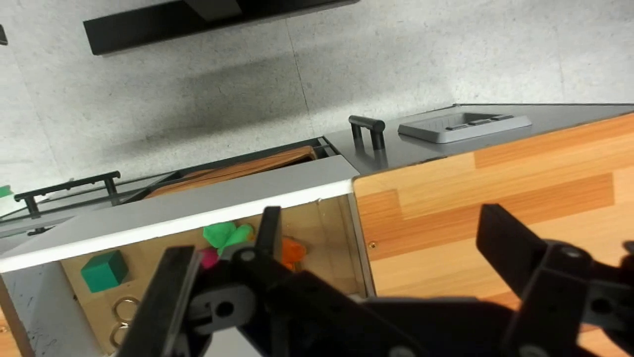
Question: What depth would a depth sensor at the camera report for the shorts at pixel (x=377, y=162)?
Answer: not found

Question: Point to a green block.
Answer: (x=104, y=271)

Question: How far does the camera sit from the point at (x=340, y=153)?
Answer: 509 millimeters

